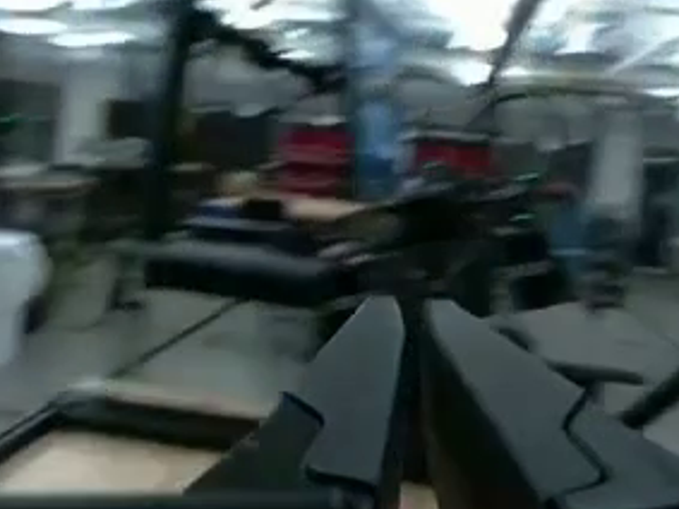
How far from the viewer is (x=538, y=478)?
0.063 meters

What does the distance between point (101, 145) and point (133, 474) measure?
14.962 ft

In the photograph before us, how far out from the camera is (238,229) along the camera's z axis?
135.3 centimetres

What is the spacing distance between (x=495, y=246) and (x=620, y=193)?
4.320 meters

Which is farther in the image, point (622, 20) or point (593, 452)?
point (622, 20)

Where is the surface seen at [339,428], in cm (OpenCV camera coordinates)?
(0.0, 1.5, 7.0)

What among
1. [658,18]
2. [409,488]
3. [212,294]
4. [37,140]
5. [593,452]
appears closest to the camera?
[593,452]

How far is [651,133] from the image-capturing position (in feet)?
15.056

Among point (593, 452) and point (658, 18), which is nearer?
point (593, 452)

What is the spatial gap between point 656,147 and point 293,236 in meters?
3.846

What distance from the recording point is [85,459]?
734 millimetres

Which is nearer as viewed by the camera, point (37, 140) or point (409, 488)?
point (409, 488)

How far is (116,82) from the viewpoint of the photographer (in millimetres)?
4940

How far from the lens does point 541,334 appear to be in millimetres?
1221

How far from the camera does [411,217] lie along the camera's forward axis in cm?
63.4

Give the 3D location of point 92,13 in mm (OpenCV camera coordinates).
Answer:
(-1585, -1547, 4882)

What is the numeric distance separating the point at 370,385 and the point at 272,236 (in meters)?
1.263

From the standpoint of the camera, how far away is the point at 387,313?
0.100 meters

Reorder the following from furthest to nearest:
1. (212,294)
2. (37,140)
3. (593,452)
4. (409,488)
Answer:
(37,140)
(212,294)
(409,488)
(593,452)

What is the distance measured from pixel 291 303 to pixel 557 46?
3902mm

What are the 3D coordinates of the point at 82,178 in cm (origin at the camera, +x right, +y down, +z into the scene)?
(-162.8, -48.4, 491.2)

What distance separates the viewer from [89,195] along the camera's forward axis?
195.94 inches

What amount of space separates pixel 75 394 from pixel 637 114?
4377 millimetres
